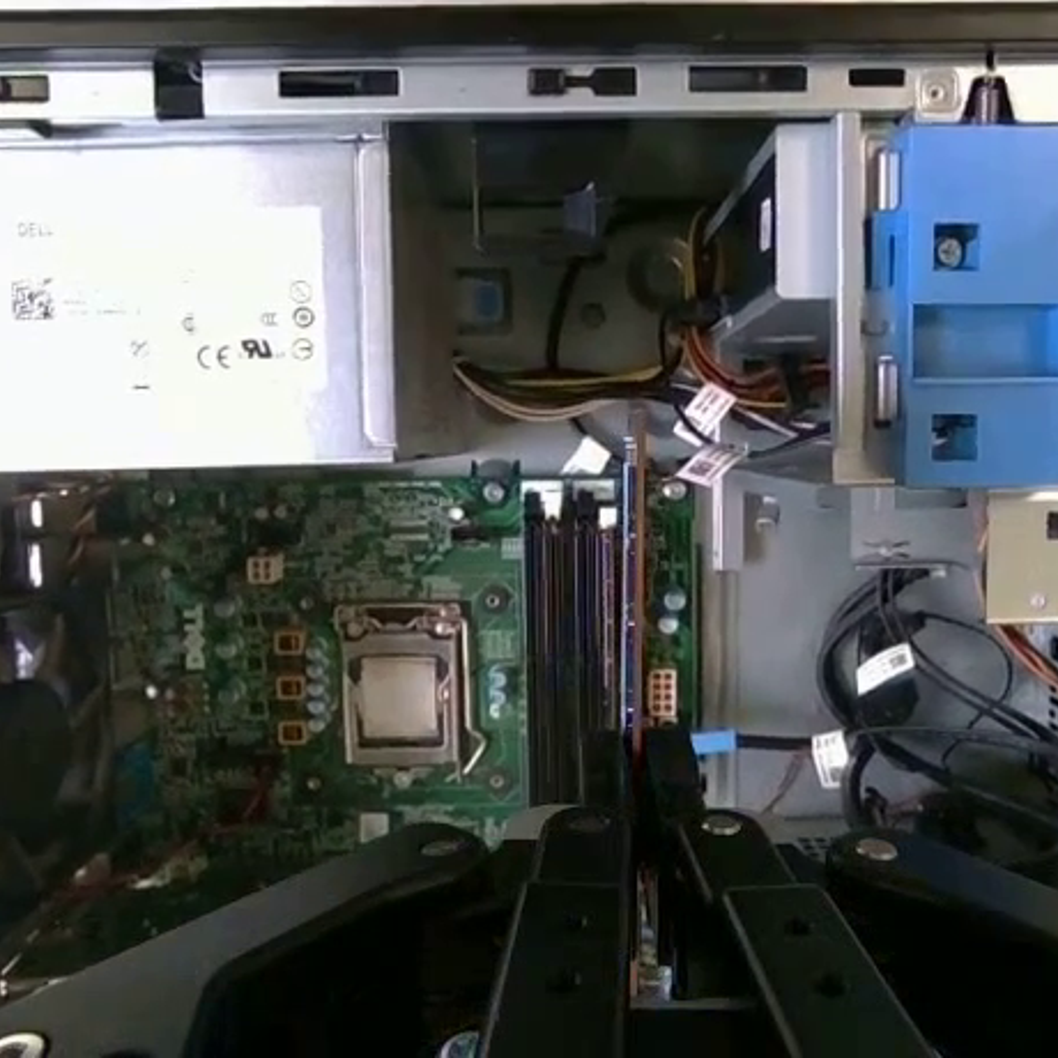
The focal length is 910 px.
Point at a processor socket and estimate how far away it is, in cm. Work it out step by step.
Location: (408, 654)
Opposite edges: (400, 603), (414, 763)
Span in the image = √((414 − 400)² + (763 − 603)²) = 161 px
Physical span ≈ 6.5 cm
Depth = focal length × physical span ÷ span in the image = 910 × 6.5 ÷ 161 = 36.7 cm
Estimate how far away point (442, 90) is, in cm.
20.4
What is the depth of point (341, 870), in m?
0.106
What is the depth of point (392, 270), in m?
0.217
